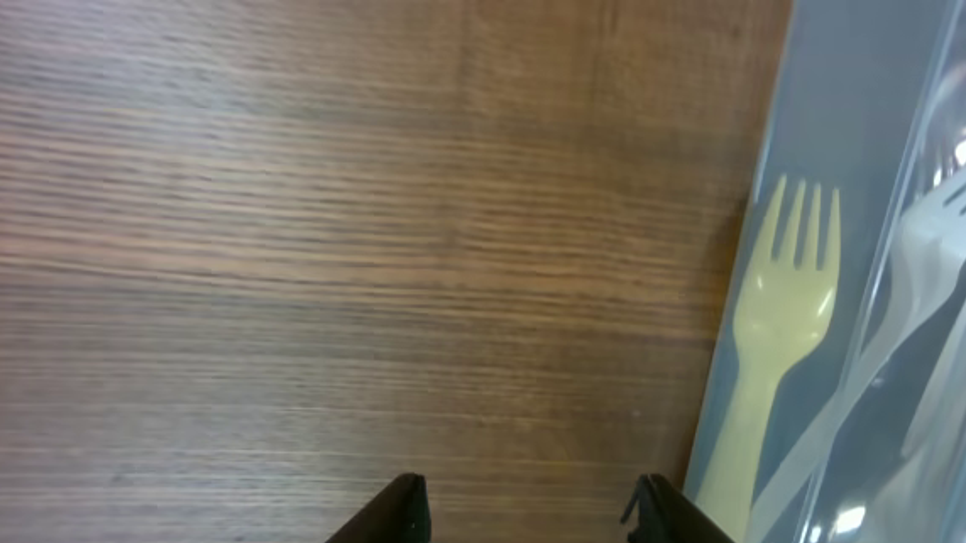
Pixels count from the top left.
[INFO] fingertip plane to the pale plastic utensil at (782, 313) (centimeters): 8.4
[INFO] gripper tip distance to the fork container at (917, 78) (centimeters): 16.3
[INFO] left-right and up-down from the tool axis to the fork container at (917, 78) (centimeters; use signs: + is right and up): 11.2, 6.2
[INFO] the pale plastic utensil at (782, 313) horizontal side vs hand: right
